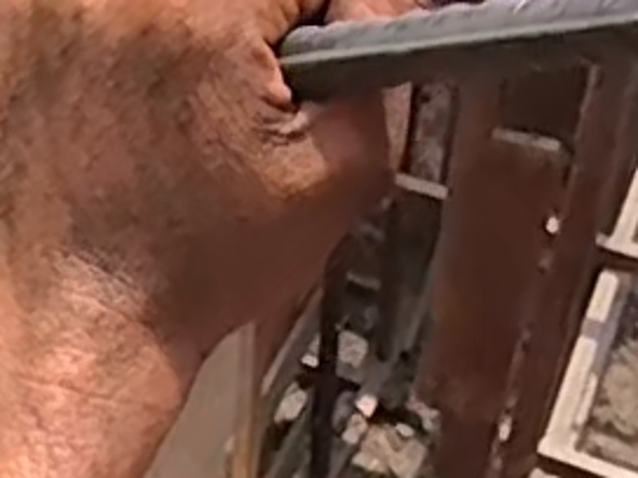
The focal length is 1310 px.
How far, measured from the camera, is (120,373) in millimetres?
271

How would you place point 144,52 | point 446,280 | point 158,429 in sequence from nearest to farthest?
point 144,52, point 158,429, point 446,280

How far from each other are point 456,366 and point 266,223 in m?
0.78

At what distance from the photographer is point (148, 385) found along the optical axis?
0.28 meters

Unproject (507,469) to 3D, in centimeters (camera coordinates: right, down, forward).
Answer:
(27.7, 33.9, 197.1)

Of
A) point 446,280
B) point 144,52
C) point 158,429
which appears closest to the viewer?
point 144,52

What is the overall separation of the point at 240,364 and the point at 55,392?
2.68 metres

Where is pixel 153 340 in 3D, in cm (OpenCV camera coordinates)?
(-3.5, 2.1, 27.6)

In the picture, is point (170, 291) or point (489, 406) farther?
point (489, 406)

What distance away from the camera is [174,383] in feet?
0.92

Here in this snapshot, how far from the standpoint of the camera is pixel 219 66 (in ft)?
0.82

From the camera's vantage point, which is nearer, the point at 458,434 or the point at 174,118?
the point at 174,118

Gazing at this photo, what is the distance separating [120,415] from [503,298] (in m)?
0.75

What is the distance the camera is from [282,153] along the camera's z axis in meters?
0.26

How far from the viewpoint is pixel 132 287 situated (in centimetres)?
27.0

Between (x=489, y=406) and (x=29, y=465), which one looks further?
(x=489, y=406)

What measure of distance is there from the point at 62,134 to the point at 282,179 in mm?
46

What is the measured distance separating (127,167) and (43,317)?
0.123ft

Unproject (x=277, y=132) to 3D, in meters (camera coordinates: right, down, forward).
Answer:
(-0.008, -0.021, 0.261)

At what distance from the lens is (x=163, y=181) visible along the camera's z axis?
0.26 meters

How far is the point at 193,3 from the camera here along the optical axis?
246 mm

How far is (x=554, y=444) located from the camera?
2002 mm

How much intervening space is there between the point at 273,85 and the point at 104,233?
0.151ft
